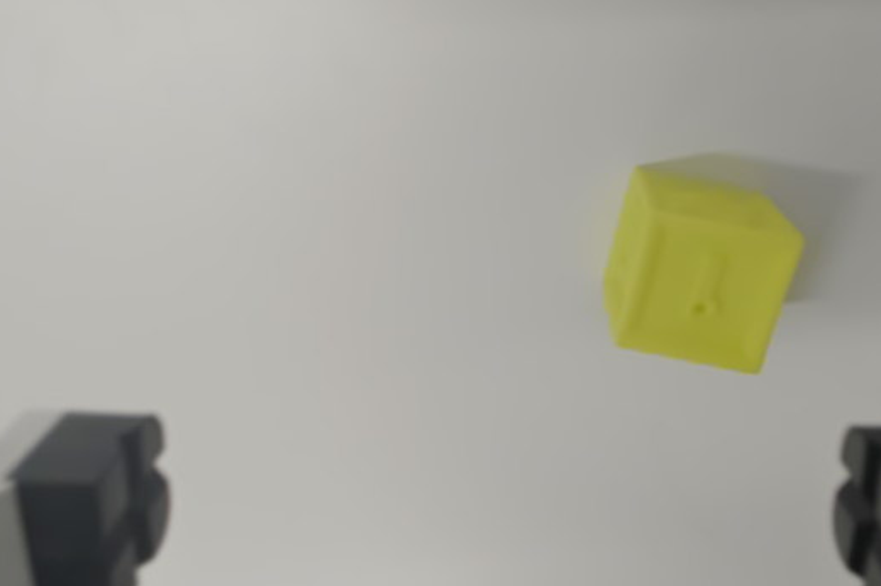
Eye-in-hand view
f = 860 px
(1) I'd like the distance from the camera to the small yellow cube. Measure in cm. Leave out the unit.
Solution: 29.8
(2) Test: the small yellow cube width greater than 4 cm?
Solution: Yes.
